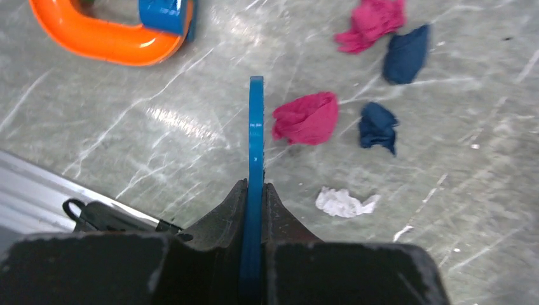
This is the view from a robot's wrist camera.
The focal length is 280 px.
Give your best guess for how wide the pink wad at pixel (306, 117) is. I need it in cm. I'd say 6.3 cm.
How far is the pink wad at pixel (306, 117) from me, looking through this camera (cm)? It's about 26.4 cm away.
